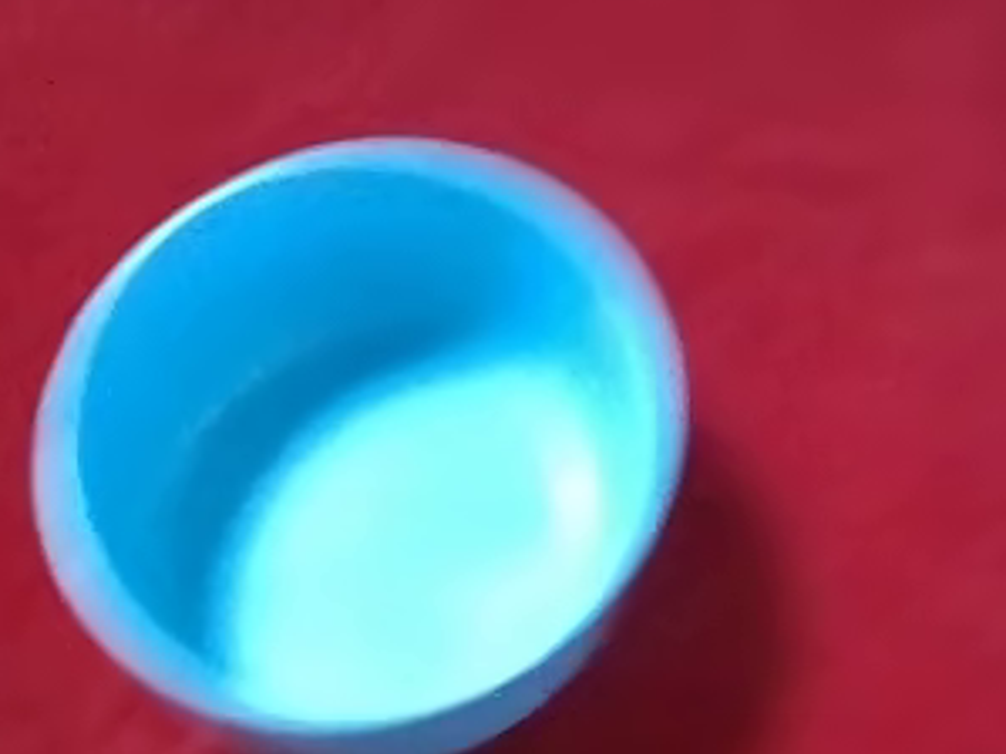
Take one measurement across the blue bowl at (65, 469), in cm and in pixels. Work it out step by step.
True size ≈ 11.5 cm
Opposite edges: (102, 285), (622, 597)
Size in pixels = √((622 − 102)² + (597 − 285)²) = 606 px
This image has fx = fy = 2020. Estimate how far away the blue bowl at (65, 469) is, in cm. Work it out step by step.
Depth = focal length × true size / size in pixels = 2020 × 11.5 / 606 = 38.3 cm
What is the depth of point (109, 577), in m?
0.37
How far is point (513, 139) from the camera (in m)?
0.46
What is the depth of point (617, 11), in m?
0.47
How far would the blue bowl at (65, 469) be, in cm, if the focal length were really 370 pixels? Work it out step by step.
Depth = focal length × true size / size in pixels = 370 × 11.5 / 606 = 7.0 cm
